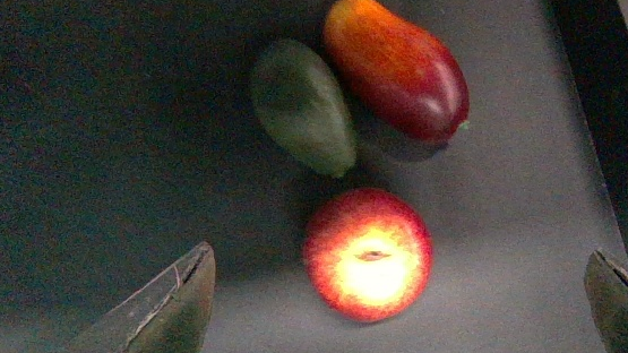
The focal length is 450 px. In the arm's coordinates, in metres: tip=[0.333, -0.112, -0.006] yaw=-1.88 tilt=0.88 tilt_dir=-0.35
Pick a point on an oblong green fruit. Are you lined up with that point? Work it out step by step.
Oblong green fruit: pixel (302, 106)
Where the gripper would land if it went straight down: (358, 300)
Gap right in the picture ≈ -0.038 m
Gap up in the picture ≈ 0.121 m
Picture right, in the arm's axes = (cos(yaw), sin(yaw)) = (cos(-1.88), sin(-1.88)) = (-0.304, -0.953)
Picture up, in the arm's axes = (-sin(yaw), cos(yaw)) = (0.953, -0.304)
Move = gap right × picture right + gap up × picture up = -0.038 × (-0.304, -0.953) + 0.121 × (0.953, -0.304) = (0.127, -0.001) m
New position = tip + move = (0.333, -0.112) + (0.127, -0.001) = (0.460, -0.113) m
Distance to move = √(0.127² + (-0.001)²) = 0.127 m
Lined up (within 0.02 m)? 0.127 ≥ 0.02, so no
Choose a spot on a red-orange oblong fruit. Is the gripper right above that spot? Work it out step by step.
Red-orange oblong fruit: pixel (396, 67)
Where the gripper would land if it went straight down: (358, 300)
Gap right in the picture ≈ 0.023 m
Gap up in the picture ≈ 0.149 m
Picture right, in the arm's axes = (cos(yaw), sin(yaw)) = (cos(-1.88), sin(-1.88)) = (-0.304, -0.953)
Picture up, in the arm's axes = (-sin(yaw), cos(yaw)) = (0.953, -0.304)
Move = gap right × picture right + gap up × picture up = 0.023 × (-0.304, -0.953) + 0.149 × (0.953, -0.304) = (0.135, -0.067) m
New position = tip + move = (0.333, -0.112) + (0.135, -0.067) = (0.468, -0.179) m
Distance to move = √(0.135² + (-0.067)²) = 0.151 m
Lined up (within 0.02 m)? 0.151 ≥ 0.02, so no
